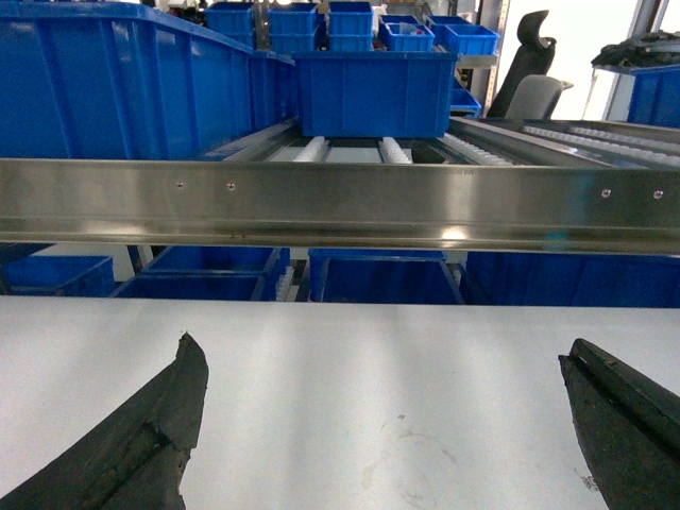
Question: Side offset from my fingertips to the shelf rail at pixel x=340, y=202? I need it in mm.
Answer: left 17 mm

